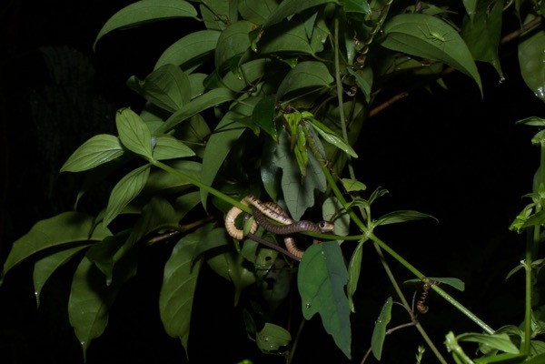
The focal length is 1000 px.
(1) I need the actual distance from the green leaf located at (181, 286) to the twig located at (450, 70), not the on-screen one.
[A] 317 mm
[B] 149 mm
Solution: A
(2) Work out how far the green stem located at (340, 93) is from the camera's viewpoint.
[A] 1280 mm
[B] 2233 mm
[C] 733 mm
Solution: C
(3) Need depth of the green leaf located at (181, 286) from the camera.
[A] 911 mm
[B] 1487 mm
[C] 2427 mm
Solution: A
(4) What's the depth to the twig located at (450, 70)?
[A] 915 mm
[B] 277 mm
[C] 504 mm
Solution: A
